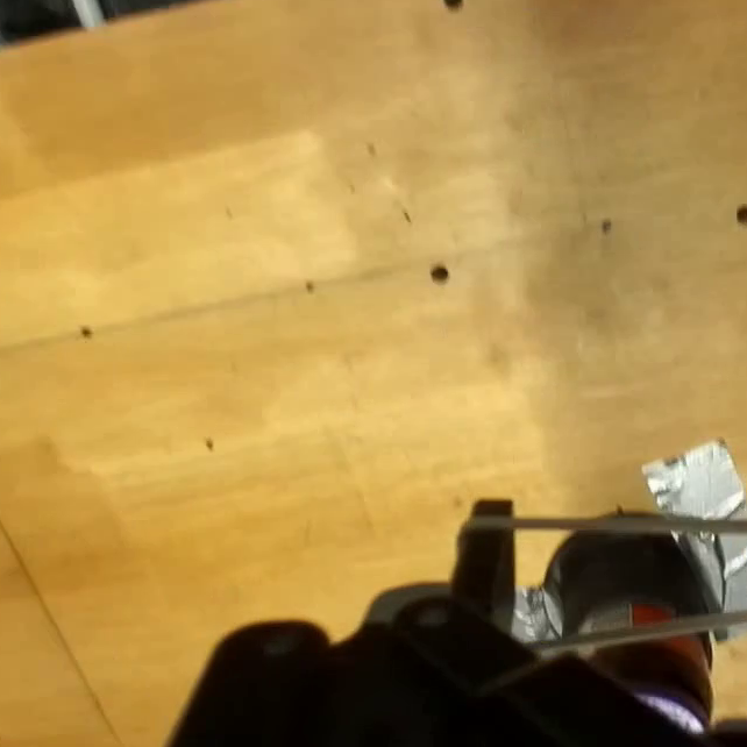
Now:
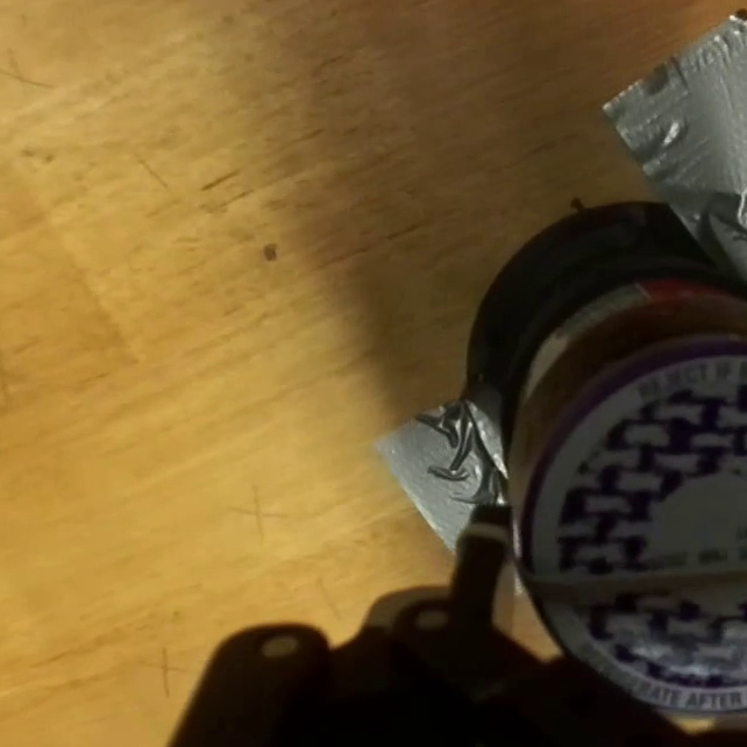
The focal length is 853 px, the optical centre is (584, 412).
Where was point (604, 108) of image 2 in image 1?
[642, 469]
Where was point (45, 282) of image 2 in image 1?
[342, 495]
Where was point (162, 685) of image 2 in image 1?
hidden
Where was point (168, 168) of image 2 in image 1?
[417, 456]
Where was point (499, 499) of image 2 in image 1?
[548, 637]
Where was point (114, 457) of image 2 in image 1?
[354, 580]
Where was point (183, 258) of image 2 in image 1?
[413, 497]
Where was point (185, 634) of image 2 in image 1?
hidden
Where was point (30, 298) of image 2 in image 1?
[332, 500]
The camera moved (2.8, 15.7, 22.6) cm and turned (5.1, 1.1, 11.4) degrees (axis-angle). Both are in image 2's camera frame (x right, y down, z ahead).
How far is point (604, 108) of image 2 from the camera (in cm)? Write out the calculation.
Same point in image 1: (642, 469)
Lens distortion: small
With the camera's turn undone = (642, 469) rotated by (-5.1, -1.1, -11.4) degrees = (644, 534)
Disparity in y = 534 − 108 = 426 px
Pixels from centre = 534 − 412 = 122 px
Depth = (focal length × move down − pixels from centre × move ahead) / disparity = (853 × 15.7 − 122 × 22.6) / 426 = (13392.1 − 2757.2) / 426 = 10634.9 / 426 = 25.0 cm
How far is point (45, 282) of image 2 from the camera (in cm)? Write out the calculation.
Same point in image 1: (342, 495)
Lens distortion: small
With the camera's turn undone = (342, 495) rotated by (-5.1, -1.1, -11.4) degrees = (350, 622)
Disparity in y = 622 − 282 = 340 px
Pixels from centre = 622 − 412 = 210 px
Depth = (focal length × move down − pixels from centre × move ahead) / disparity = (853 × 15.7 − 210 × 22.6) / 340 = (13392.1 − 4746) / 340 = 8646.1 / 340 = 25.4 cm
